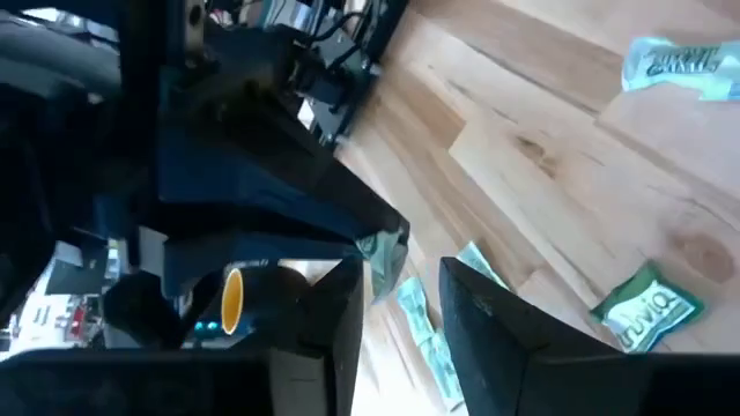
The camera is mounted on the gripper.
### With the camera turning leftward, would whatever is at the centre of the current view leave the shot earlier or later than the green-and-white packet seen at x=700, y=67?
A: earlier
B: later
B

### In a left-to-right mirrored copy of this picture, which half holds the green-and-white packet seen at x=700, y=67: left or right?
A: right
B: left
B

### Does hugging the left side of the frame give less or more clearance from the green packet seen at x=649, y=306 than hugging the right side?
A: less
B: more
B

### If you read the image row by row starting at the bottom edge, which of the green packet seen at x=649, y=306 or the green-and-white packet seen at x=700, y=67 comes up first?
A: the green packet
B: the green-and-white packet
A

